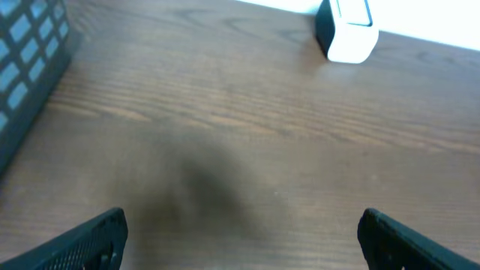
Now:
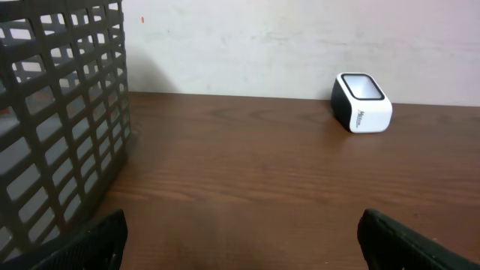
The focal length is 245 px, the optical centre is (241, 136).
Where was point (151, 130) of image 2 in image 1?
[100, 27]
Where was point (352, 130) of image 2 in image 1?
[329, 57]
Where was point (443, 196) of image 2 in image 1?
[394, 137]
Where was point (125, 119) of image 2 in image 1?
[58, 12]
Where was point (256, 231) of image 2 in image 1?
[213, 158]
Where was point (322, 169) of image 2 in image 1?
[290, 97]
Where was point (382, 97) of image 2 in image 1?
[370, 24]
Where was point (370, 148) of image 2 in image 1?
[342, 79]
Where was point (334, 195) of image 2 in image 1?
[297, 127]
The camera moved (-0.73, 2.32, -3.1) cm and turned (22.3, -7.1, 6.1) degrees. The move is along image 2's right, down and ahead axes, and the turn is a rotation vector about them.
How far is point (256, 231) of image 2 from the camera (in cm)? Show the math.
In image 1: (213, 158)
Lens distortion: small
With the camera's turn undone = (213, 158) rotated by (-22.3, 7.1, -6.1) degrees = (251, 264)
Disparity in y = 264 - 231 = 33 px
Pixels from centre = 264 - 136 = 128 px
Depth = (focal length * move down - pixels from centre * move ahead) / disparity = (245 * 2.32 - 128 * (-3.1)) / 33 = (568.4 - (-396.8)) / 33 = 965.2 / 33 = 29.2 cm
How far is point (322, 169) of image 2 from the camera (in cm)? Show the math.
In image 1: (290, 97)
Lens distortion: small
With the camera's turn undone = (290, 97) rotated by (-22.3, 7.1, -6.1) degrees = (324, 187)
Disparity in y = 187 - 169 = 18 px
Pixels from centre = 187 - 136 = 51 px
Depth = (focal length * move down - pixels from centre * move ahead) / disparity = (245 * 2.32 - 51 * (-3.1)) / 18 = (568.4 - (-158.1)) / 18 = 726.5 / 18 = 40.4 cm
